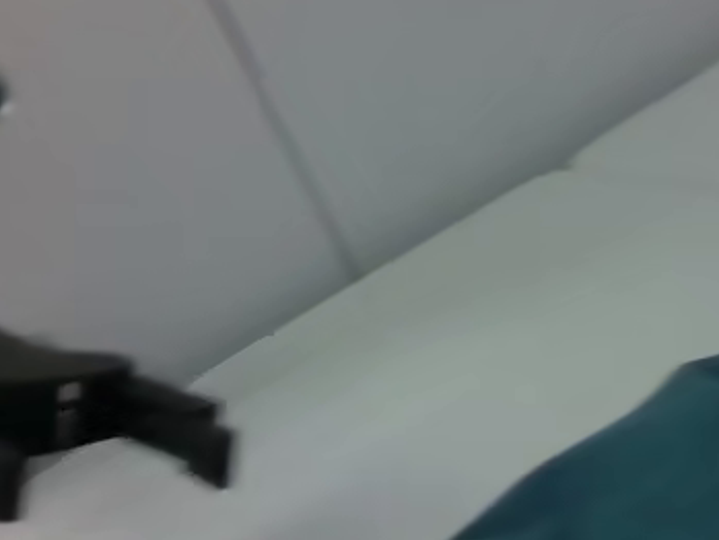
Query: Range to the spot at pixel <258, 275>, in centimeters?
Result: 93 centimeters
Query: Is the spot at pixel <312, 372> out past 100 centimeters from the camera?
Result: No
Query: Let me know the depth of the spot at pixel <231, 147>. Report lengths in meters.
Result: 0.91 meters
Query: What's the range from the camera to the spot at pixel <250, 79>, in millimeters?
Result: 905 millimeters
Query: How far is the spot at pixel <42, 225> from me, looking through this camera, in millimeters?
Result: 862 millimeters
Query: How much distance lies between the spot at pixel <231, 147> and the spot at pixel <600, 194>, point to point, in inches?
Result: 10 inches
